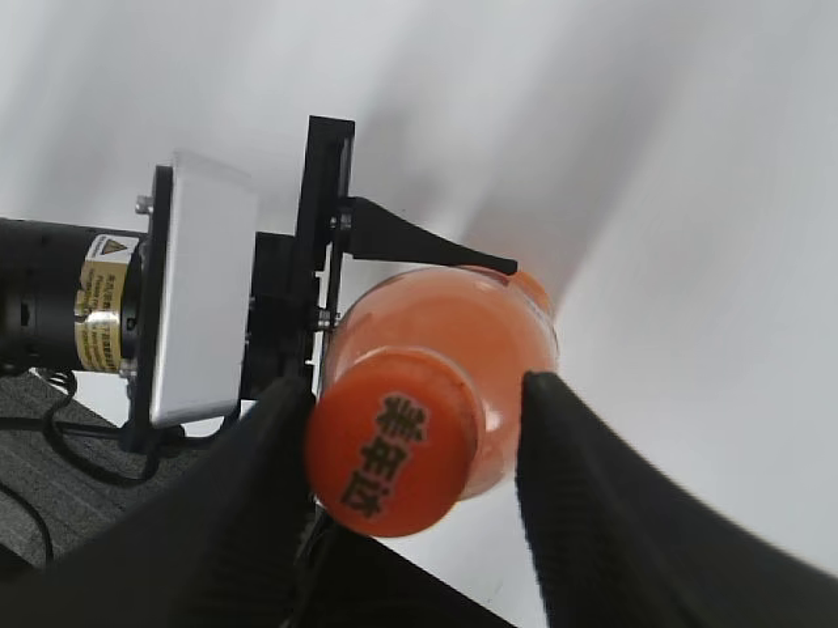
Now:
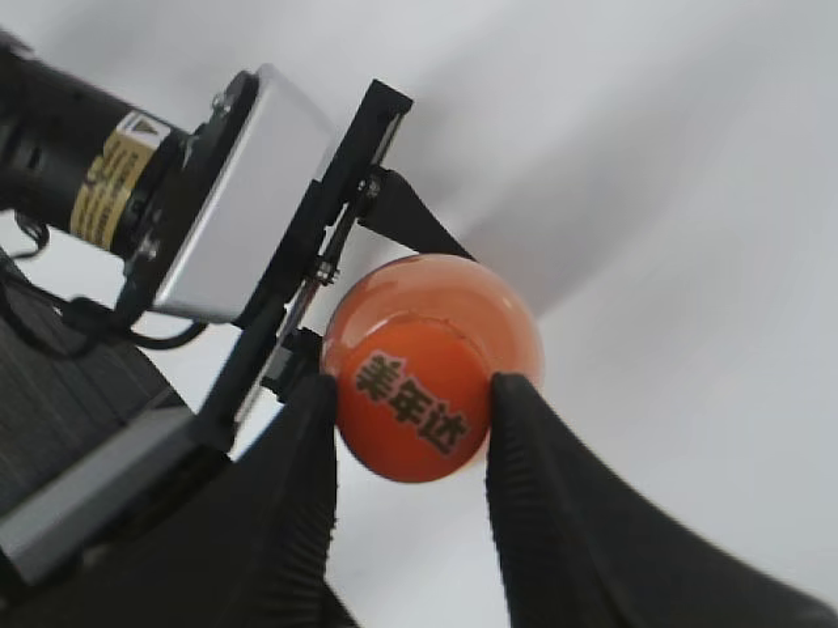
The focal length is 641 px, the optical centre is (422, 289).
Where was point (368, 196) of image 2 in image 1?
[343, 230]
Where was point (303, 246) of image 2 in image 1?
[291, 304]
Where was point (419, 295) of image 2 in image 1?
[385, 325]
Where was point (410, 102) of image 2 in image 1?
[352, 124]
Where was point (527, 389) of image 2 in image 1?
on the gripper
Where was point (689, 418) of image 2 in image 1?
[765, 323]
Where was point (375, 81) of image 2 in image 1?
[311, 117]
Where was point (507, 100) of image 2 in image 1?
[461, 76]
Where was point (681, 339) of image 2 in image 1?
[727, 246]
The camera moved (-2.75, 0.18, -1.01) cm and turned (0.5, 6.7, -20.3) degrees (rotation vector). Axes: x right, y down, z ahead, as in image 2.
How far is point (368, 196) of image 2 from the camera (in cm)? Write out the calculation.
In image 1: (343, 230)
Lens distortion: small
Without the rotation = (343, 230) rotated by (-0.5, -6.7, 20.3) degrees = (292, 197)
Shift in x = 292 - 368 = -76 px
Pixels from centre = 292 - 422 = -130 px
Depth = (focal length * move right - pixels from centre * move ahead) / shift = (641 * (-2.75) - (-130) * (-1.01)) / (-76) = (-1762.75 - 131.3) / (-76) = -1894.05 / (-76) = 24.9 cm
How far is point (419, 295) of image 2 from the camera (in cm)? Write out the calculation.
In image 1: (385, 325)
Lens distortion: small
Without the rotation = (385, 325) rotated by (-0.5, -6.7, 20.3) degrees = (299, 302)
Shift in x = 299 - 419 = -120 px
Pixels from centre = 299 - 422 = -123 px
Depth = (focal length * move right - pixels from centre * move ahead) / shift = (641 * (-2.75) - (-123) * (-1.01)) / (-120) = (-1762.75 - 124.23) / (-120) = -1886.98 / (-120) = 15.7 cm
